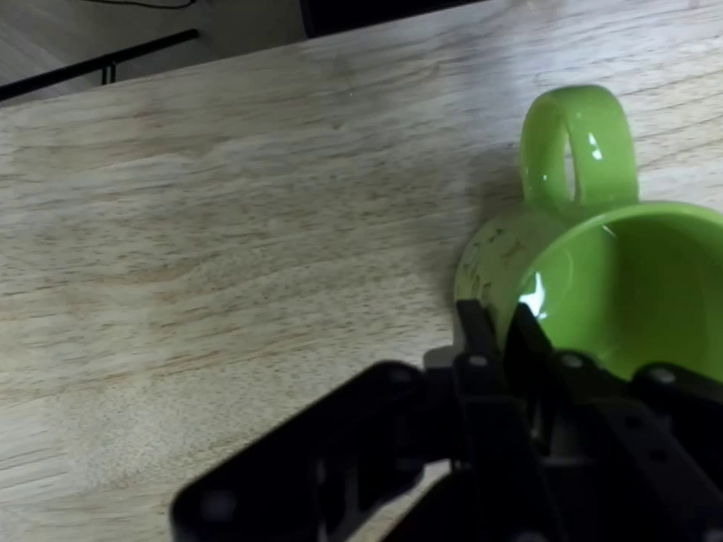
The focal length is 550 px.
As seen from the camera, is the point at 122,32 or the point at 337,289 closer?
the point at 337,289

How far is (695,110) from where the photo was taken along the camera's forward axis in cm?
23.1

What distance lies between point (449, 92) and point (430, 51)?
20 millimetres

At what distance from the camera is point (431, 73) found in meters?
0.245

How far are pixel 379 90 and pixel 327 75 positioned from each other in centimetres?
2.4

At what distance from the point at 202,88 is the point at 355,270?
0.109 metres

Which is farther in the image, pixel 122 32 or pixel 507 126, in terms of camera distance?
pixel 122 32

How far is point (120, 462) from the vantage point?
0.275 m

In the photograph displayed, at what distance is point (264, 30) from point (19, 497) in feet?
3.249

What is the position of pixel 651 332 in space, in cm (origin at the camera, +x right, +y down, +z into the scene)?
(11.4, 2.4, 21.0)

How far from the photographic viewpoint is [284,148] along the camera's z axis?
10.06 inches

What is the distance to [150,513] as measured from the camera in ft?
0.901

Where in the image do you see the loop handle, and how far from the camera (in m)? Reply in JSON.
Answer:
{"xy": [600, 147], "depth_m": 0.158}

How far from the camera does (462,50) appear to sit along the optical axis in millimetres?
243

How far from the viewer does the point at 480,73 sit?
0.242 m

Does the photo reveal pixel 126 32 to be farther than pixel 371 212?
Yes

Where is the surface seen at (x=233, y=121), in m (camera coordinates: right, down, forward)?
(-0.058, -0.069, 0.258)

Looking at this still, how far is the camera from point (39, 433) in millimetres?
280
